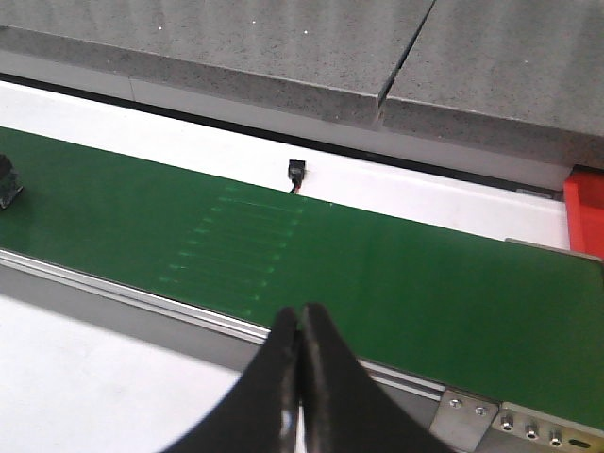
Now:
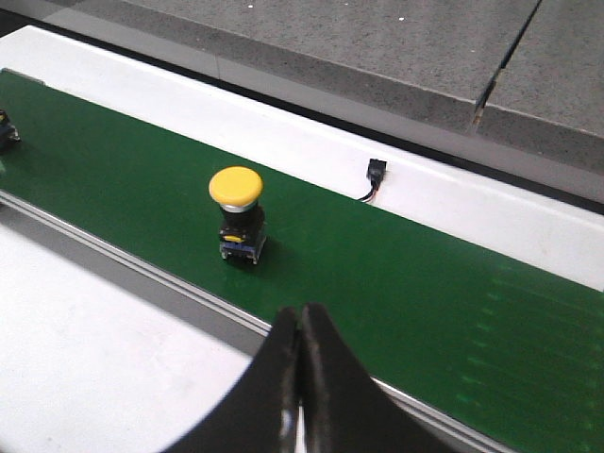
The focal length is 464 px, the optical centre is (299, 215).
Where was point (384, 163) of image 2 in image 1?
[303, 163]
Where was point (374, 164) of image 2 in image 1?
[293, 164]
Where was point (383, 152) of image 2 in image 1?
[301, 154]
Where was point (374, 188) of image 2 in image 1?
[295, 186]
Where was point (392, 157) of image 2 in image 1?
[309, 157]
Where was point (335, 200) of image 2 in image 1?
[256, 192]
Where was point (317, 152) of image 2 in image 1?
[238, 159]
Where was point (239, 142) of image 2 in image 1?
[159, 156]
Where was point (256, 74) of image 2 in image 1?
[171, 91]
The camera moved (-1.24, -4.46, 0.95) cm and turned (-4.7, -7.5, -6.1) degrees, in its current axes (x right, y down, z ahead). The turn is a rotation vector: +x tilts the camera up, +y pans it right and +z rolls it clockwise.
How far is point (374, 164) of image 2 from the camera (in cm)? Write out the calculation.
Same point in image 1: (293, 164)
Lens distortion: small
Corrected for the turn = (293, 164) rotated by (4.7, 7.5, 6.1) degrees = (362, 127)
Shift in y = 127 - 164 = -37 px
Pixels from centre = 127 - 215 = -88 px
Depth = (focal length · move down - pixels from centre · move ahead) / shift = (464 · (-4.46) - (-88) · 0.95) / (-37) = (-2069.44 - (-83.6)) / (-37) = -1985.84 / (-37) = 53.7 cm
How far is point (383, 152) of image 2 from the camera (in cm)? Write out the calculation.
Same point in image 1: (301, 154)
Lens distortion: small
Corrected for the turn = (301, 154) rotated by (4.7, 7.5, 6.1) degrees = (371, 118)
Shift in y = 118 - 152 = -34 px
Pixels from centre = 118 - 215 = -97 px
Depth = (focal length · move down - pixels from centre · move ahead) / shift = (464 · (-4.46) - (-97) · 0.95) / (-34) = (-2069.44 - (-92.15)) / (-34) = -1977.29 / (-34) = 58.2 cm
